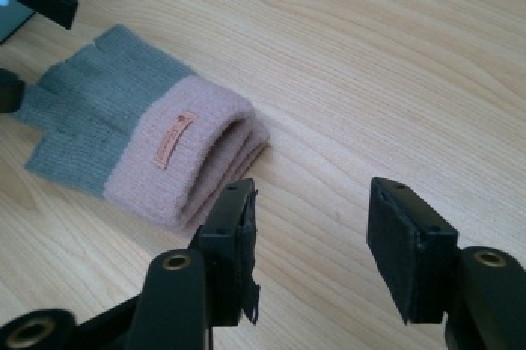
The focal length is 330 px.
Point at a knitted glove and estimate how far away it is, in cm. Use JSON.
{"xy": [154, 136], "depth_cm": 16.8}
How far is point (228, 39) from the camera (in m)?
0.237
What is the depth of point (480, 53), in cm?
21.1
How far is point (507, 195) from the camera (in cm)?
17.6
